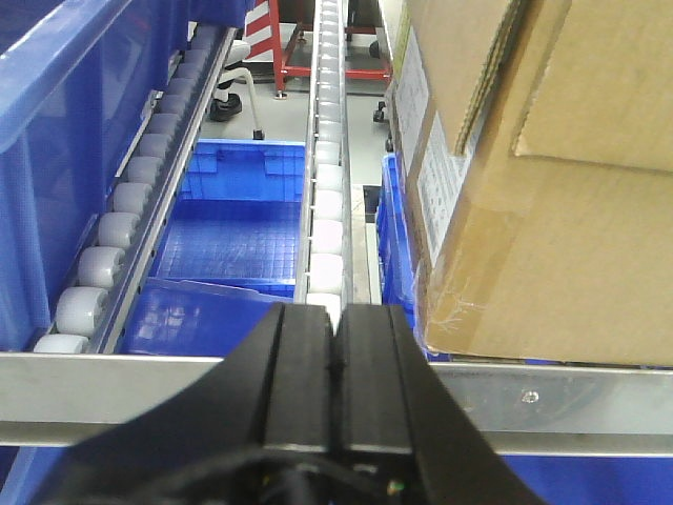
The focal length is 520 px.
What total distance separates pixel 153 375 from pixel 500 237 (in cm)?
19.8

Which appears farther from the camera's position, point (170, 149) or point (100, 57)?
point (170, 149)

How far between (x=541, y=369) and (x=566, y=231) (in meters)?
0.09

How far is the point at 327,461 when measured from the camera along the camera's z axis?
0.07 m

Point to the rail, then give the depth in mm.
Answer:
(589, 395), 293 mm

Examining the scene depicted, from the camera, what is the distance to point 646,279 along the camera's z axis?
0.808ft

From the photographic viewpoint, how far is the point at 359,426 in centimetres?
7.5

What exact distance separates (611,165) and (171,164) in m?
0.37

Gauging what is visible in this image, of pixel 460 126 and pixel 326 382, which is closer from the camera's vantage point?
pixel 326 382

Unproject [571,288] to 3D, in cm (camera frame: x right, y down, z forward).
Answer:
(11.9, 2.9, 25.2)

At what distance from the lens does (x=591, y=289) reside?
0.825 ft

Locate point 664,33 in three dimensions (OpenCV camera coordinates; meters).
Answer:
(0.108, -0.062, 0.165)

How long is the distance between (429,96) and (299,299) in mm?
147

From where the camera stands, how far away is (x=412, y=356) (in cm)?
9.4

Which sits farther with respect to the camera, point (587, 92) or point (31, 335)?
point (31, 335)

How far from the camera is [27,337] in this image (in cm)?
29.9

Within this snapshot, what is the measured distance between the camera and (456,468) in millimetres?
65

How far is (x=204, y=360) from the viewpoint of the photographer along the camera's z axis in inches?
11.59
